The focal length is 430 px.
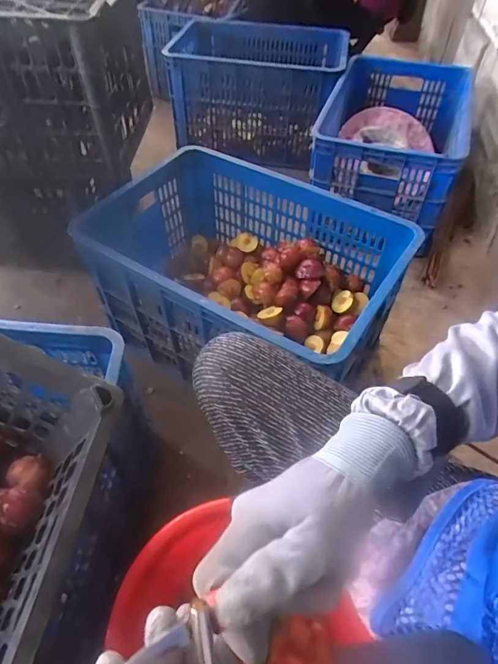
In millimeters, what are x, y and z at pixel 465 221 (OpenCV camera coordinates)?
(609, -310, 1201)

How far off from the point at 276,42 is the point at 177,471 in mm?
1495

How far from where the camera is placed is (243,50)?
153.4 centimetres

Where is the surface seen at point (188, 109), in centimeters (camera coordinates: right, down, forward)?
(-19.8, -73.0, 140.3)

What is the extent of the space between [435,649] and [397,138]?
132.1 centimetres

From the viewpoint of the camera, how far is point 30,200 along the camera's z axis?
100.3 cm

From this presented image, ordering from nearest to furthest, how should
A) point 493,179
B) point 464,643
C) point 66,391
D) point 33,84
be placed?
point 464,643, point 66,391, point 33,84, point 493,179

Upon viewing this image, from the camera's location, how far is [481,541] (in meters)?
0.335

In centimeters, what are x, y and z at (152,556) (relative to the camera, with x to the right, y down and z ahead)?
(-11.1, 25.7, 49.0)

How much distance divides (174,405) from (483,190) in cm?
96.6

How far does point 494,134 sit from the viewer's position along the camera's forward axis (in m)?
1.086

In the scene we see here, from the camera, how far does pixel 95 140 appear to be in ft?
2.772

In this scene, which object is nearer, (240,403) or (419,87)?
(240,403)

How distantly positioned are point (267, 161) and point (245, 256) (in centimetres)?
71.4

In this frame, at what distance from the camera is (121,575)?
25.93 inches

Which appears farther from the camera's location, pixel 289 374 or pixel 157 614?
pixel 289 374

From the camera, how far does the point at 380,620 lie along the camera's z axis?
33.0cm

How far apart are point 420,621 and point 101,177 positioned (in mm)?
947

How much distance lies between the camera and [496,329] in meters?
0.305

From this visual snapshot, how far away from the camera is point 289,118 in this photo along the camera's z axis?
53.76 inches

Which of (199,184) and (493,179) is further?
(493,179)

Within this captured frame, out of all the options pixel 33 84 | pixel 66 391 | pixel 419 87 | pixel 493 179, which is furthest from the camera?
pixel 419 87

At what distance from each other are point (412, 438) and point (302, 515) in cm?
8.4
